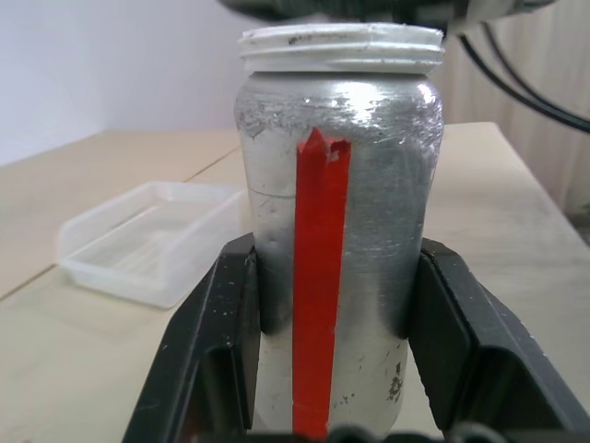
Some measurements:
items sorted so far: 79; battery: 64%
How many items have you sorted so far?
I have sorted 79 items so far.
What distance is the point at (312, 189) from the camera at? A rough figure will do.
7 cm
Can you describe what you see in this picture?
A silver metal container with a red strip down its front is between two black gripper fingers, with a clear plastic tray on a pale surface behind it.
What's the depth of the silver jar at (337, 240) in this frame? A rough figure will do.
7 cm
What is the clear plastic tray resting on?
A pale tabletop
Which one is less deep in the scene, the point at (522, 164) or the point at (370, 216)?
The point at (370, 216)
